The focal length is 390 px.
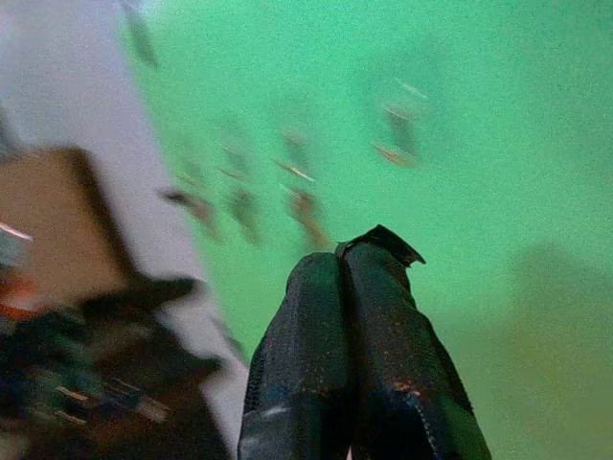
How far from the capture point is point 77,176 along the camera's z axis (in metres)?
0.846

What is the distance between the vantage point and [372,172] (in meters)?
0.207

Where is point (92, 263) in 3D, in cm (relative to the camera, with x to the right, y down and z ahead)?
(-48.3, 8.4, 87.2)

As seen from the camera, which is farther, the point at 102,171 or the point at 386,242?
the point at 102,171

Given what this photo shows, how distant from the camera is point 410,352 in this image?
0.201 feet

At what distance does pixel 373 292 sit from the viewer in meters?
0.073

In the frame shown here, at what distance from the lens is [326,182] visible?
243mm

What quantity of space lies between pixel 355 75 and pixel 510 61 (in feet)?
0.246

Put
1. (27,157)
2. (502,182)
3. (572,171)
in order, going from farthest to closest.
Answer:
(27,157), (502,182), (572,171)

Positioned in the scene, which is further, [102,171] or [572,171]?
[102,171]

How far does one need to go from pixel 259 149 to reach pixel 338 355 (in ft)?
0.799

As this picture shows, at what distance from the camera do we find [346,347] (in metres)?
0.063

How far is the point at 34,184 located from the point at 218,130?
710 millimetres

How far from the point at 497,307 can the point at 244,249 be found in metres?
0.252

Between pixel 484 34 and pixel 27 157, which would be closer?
pixel 484 34

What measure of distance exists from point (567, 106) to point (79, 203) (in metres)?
0.925

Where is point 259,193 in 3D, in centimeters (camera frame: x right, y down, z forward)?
(-3.9, -2.7, 31.5)

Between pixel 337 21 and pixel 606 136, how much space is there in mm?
124

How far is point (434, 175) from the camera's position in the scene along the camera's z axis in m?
0.177

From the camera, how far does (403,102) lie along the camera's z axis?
17.4cm

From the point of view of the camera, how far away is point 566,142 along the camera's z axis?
132 millimetres

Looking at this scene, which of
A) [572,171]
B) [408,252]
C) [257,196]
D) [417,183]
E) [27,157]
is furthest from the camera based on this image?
[27,157]

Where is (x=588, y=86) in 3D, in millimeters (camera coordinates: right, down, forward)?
(89, -44, 121)
